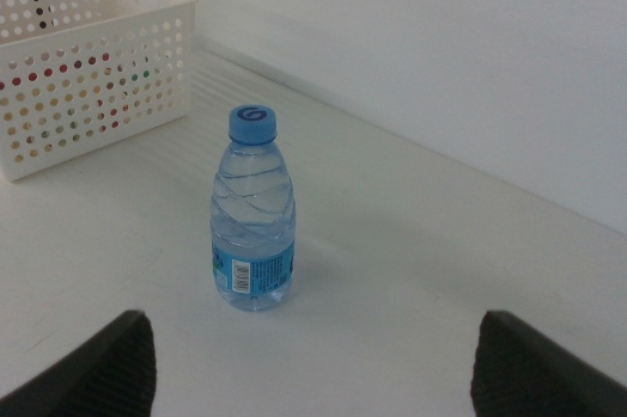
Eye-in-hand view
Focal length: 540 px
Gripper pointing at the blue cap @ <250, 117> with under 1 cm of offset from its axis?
Nope.
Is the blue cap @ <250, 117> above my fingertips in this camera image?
Yep.
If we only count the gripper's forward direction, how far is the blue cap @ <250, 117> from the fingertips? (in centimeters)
24.7 cm.
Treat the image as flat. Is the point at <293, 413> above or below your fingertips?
Below.
